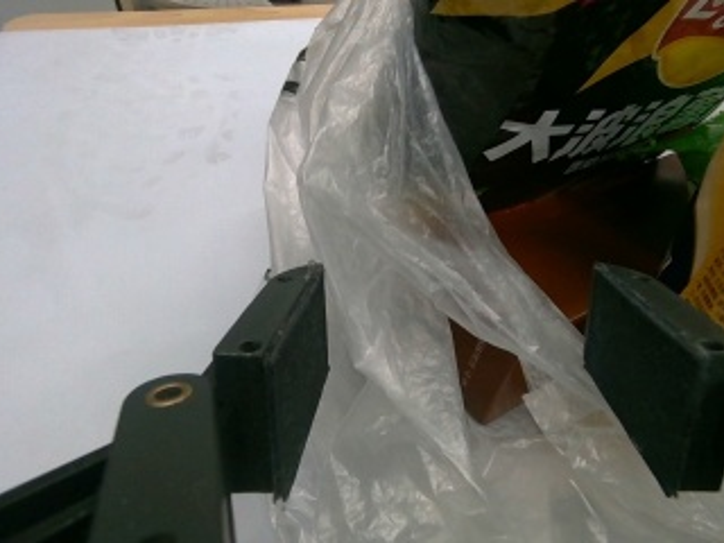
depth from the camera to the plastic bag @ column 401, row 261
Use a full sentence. The camera's distance to the plastic bag @ column 401, row 261 comes out to 13.1 cm.
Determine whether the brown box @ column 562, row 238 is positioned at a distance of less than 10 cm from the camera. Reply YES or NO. NO
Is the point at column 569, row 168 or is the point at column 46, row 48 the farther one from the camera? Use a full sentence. Between the point at column 569, row 168 and the point at column 46, row 48, the object deeper in the scene is the point at column 46, row 48.
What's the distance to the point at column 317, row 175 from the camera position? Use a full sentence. The point at column 317, row 175 appears at a camera distance of 14.4 cm.
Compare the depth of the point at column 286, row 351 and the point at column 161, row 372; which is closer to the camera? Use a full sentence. Of the point at column 286, row 351 and the point at column 161, row 372, the camera is closer to the point at column 286, row 351.
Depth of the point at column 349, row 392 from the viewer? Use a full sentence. From the viewpoint of this photo, the point at column 349, row 392 is 16.8 cm away.
